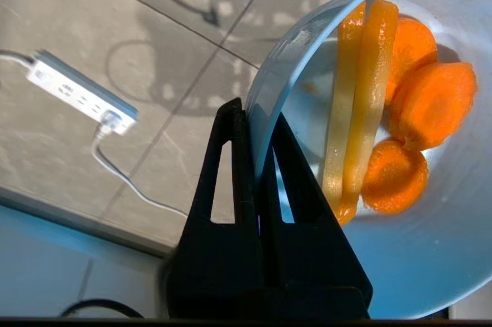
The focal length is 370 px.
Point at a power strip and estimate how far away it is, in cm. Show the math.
Position in the image: (52, 75)
Opposite edges: (33, 63), (132, 125)
Apparent size = sqrt((132 - 33)^2 + (125 - 63)^2) = 117 px
True size ≈ 20.9 cm
Depth = focal length * true size / apparent size = 370 * 20.9 / 117 = 66.1 cm
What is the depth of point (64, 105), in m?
0.744
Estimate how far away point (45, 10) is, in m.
0.619
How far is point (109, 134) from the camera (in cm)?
79.2
